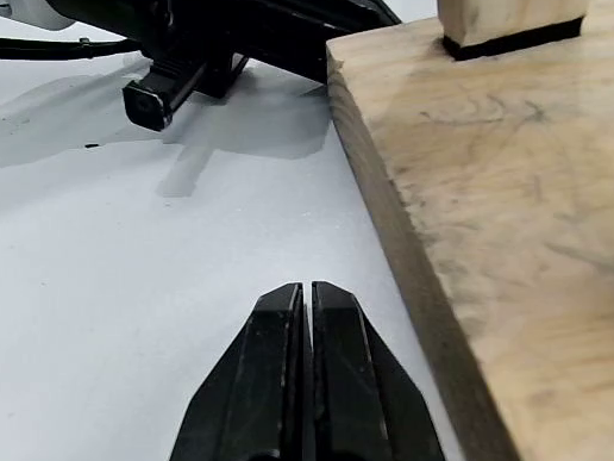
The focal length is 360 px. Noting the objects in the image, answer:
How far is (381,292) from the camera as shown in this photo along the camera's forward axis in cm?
9.4

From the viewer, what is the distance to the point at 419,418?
57 millimetres

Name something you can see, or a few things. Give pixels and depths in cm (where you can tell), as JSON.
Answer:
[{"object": "counter", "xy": [77, 261]}, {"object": "seat board", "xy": [507, 189], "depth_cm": 8.4}]

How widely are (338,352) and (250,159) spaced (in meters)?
0.10

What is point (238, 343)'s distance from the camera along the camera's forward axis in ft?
0.23

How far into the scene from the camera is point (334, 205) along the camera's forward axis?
0.12m

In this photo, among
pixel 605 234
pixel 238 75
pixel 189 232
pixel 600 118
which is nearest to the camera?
pixel 605 234

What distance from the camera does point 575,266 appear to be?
0.07m

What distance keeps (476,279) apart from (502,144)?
0.04m

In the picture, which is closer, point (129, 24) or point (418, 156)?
point (418, 156)

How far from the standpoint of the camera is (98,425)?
0.272 ft

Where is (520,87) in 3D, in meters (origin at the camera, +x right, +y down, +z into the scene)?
(0.060, -0.040, 0.107)

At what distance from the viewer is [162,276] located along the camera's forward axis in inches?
4.41

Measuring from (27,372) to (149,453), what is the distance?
46 millimetres

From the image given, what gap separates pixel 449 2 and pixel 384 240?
0.07 meters

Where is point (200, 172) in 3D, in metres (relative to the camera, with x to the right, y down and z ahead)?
(-0.041, -0.022, 0.144)

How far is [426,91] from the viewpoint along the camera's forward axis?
4.52 inches

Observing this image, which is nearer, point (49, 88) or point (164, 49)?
point (164, 49)
